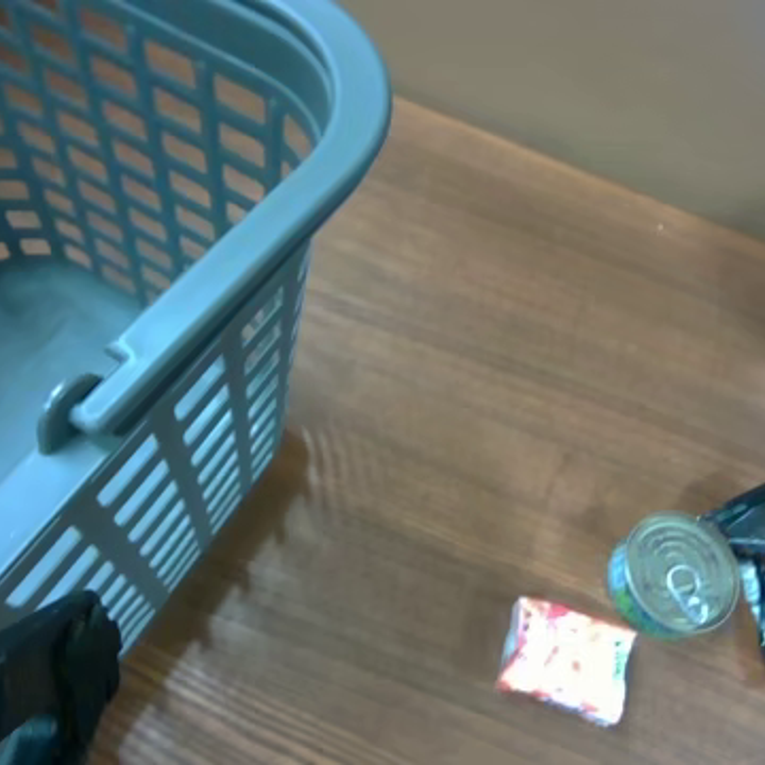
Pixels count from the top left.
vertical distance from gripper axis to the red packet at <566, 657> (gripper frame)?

Down 23.7 cm.

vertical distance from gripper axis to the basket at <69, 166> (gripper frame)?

Up 1.5 cm.

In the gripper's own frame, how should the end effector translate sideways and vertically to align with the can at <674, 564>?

Right 13.4 cm and down 21.7 cm.

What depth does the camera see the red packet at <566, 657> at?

Around 38.7 cm.

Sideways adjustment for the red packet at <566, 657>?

Right 6.0 cm.

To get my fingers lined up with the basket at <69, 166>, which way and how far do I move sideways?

Left 21.3 cm.

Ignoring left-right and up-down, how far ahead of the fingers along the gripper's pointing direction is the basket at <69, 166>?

Around 31.5 cm.

